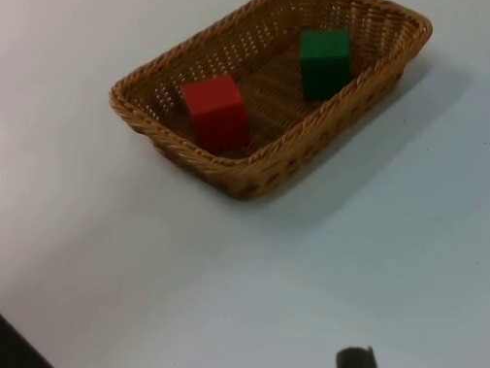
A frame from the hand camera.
Input: Could you tell me the width of the red cube at (214,103)?
Output: 49mm
Input: Which is closer to the camera if you compare the red cube at (214,103) and the wicker basket at (253,45)?
Output: the red cube
Input: What's the camera depth reading for the green cube at (324,48)?
Output: 584mm
